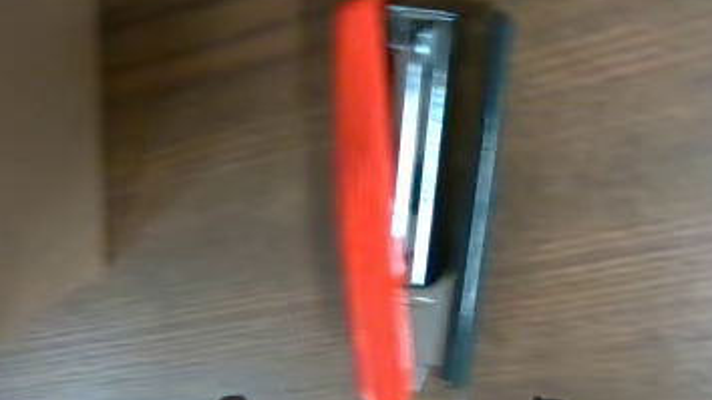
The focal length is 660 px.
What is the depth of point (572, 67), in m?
0.157
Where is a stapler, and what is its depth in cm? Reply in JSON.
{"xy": [421, 57], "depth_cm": 15.1}
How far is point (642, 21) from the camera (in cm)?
15.1
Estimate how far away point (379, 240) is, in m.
0.158
